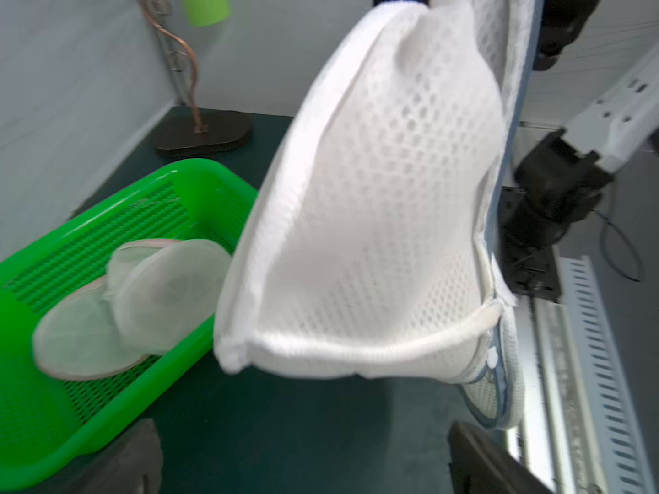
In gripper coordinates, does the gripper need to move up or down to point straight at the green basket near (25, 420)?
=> down
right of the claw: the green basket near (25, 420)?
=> no
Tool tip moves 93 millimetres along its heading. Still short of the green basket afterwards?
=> yes
